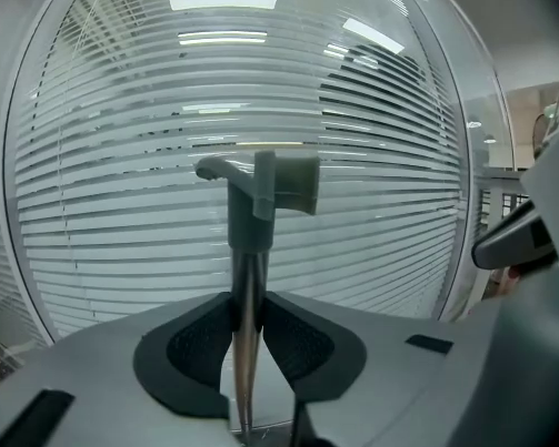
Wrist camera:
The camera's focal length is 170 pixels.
Q: Can you estimate how far the surface at 122,176 is from the surface at 136,98?
[a] 32.3 centimeters [b] 18.2 centimeters [c] 57.6 centimeters [d] 10.2 centimeters
A: [d] 10.2 centimeters
Q: Tell me the distance from the viewpoint to the surface at 292,104.
[a] 19.3 centimeters [b] 31.2 centimeters [c] 50.6 centimeters [d] 11.9 centimeters
A: [a] 19.3 centimeters
Q: Is the surface at 101,143 further away from the camera than the surface at 350,264?
[a] No [b] Yes
A: [a] No
Q: Can you measure the surface at 253,125 to the surface at 292,104?
[a] 6.2 centimeters [b] 4.1 centimeters
A: [a] 6.2 centimeters
Q: What is the depth value of the surface at 253,125?
[a] 18.5 centimeters [b] 66.4 centimeters [c] 125.8 centimeters [d] 35.0 centimeters
A: [a] 18.5 centimeters
Q: Judging from the image, how far is the surface at 118,243 from the surface at 350,264?
[a] 18.3 centimeters [b] 37.1 centimeters
A: [b] 37.1 centimeters
Q: Please tell me the depth of the surface at 118,243 as seen from the camera.
[a] 16.5 centimeters [b] 4.5 centimeters [c] 8.6 centimeters
A: [a] 16.5 centimeters
